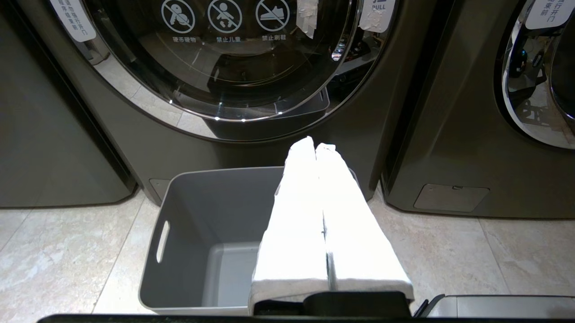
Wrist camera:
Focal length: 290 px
Next: the spot at pixel (174, 150) or the spot at pixel (181, 230), which is closer to the camera?
The spot at pixel (181, 230)
Next: the spot at pixel (494, 285) or the spot at pixel (475, 126), which is closer to the camera?
The spot at pixel (475, 126)
Depth reading at the spot at pixel (484, 255) (centimetres)?
Approximately 78.2 cm
how far away is the spot at pixel (530, 205) from the camera in this shot
[centimetres]
Approximately 77.9 cm
Guess how far the spot at pixel (449, 173) is from the lens. [centimetres]
Approximately 71.2 cm
How far is the spot at pixel (181, 230) located from the spot at pixel (475, 126) (centimetres)?
Approximately 63.5 cm
